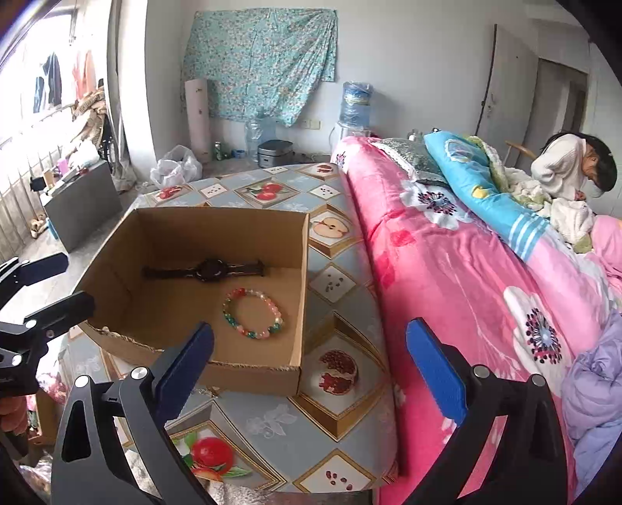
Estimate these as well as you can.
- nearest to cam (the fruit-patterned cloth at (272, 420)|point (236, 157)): fruit-patterned cloth at (272, 420)
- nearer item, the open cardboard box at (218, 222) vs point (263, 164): open cardboard box at (218, 222)
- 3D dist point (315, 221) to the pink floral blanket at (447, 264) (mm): 275
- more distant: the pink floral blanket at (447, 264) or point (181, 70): point (181, 70)
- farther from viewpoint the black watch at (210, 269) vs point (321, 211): point (321, 211)
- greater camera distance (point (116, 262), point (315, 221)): point (315, 221)
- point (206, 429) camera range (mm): 202
